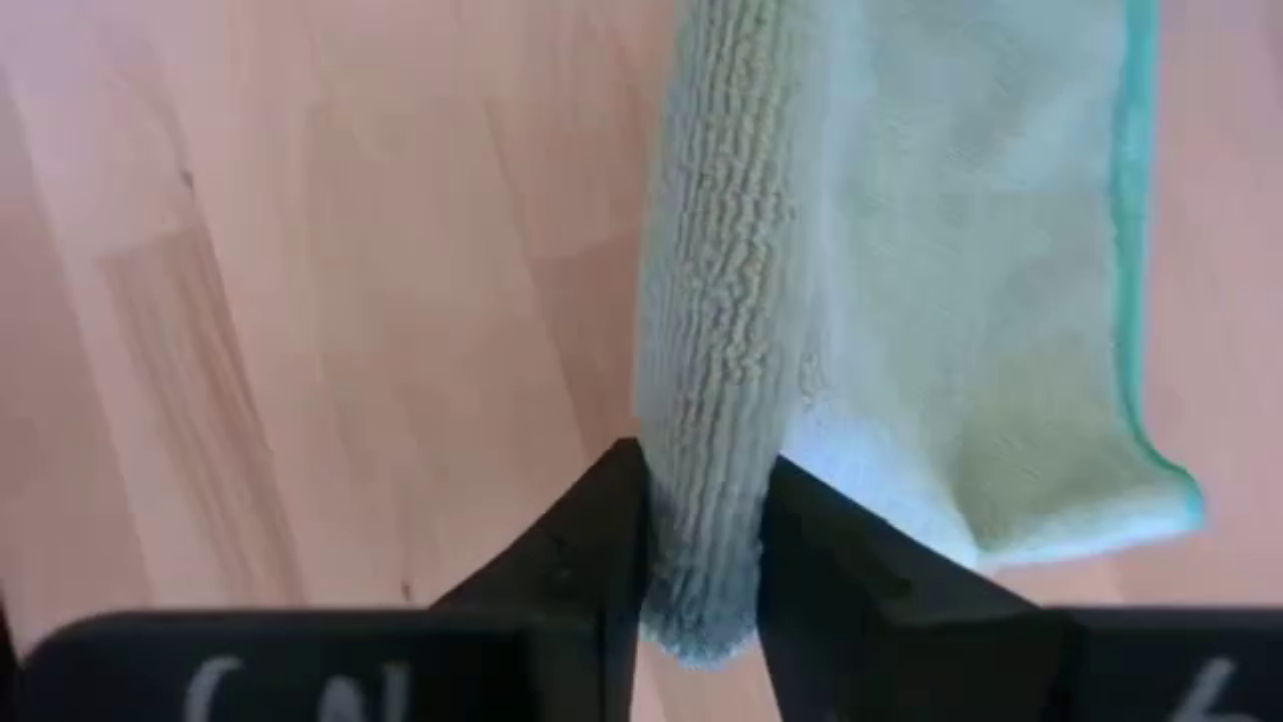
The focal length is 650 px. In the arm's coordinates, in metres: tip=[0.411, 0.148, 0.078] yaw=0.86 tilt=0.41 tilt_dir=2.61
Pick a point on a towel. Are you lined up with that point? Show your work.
Towel: at (893, 287)
Where the gripper would land: (701, 471)
Gap right in the image ≈ 0.057 m
Gap up in the image ≈ 0.044 m
Image right, in the arm's axes = (cos(yaw), sin(yaw)) = (cos(0.86), sin(0.86)) = (0.652, 0.758)
Image up, in the arm's axes = (-sin(yaw), cos(yaw)) = (-0.758, 0.652)
Move = gap right × image right + gap up × image up = 0.057 × (0.652, 0.758) + 0.044 × (-0.758, 0.652) = (0.004, 0.072) m
Goal = tip + move = (0.411, 0.148) + (0.004, 0.072) = (0.415, 0.220) m
Length of the move = √(0.004² + 0.072²) = 0.072 m
Lined up (within 0.02 m)? 0.072 ≥ 0.02, so no
